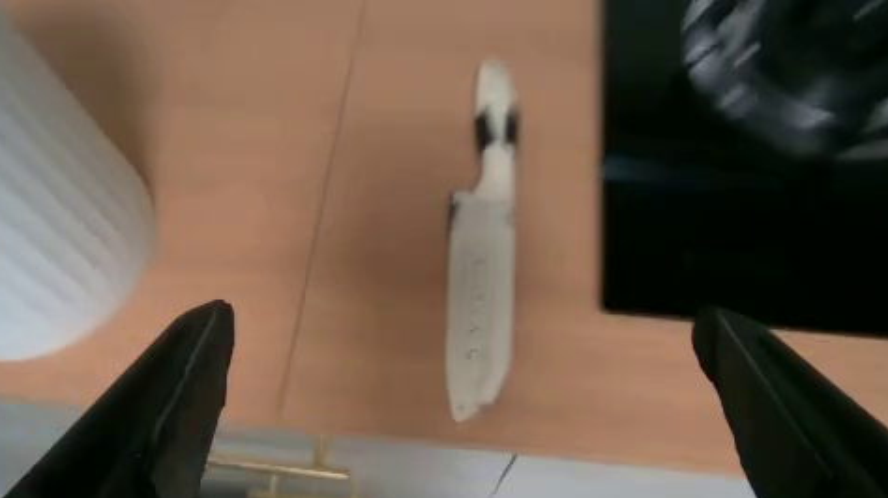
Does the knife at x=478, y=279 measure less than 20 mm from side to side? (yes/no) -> No
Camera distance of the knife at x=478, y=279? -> 39.5 cm
